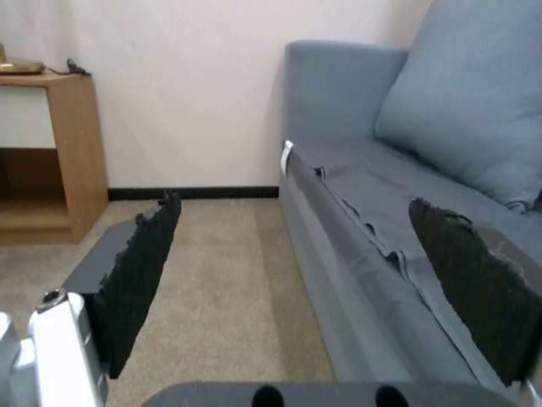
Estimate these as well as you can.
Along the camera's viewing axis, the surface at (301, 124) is 119 cm out.
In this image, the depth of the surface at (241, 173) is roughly 138 cm.
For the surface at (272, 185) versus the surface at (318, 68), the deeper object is the surface at (272, 185).
